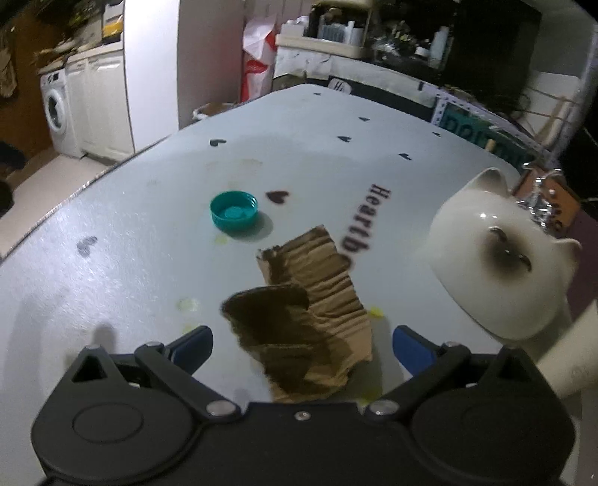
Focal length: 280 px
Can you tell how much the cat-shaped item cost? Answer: No, the photo can't show that
From the camera, how far is the white table at (112, 284)? Answer: The depth is 199 mm.
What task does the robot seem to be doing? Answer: Probably picking up torn cardboard
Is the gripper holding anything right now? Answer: It doesn't seem to be holding anything, as its jaws are open on either side of a piece of cardboard.
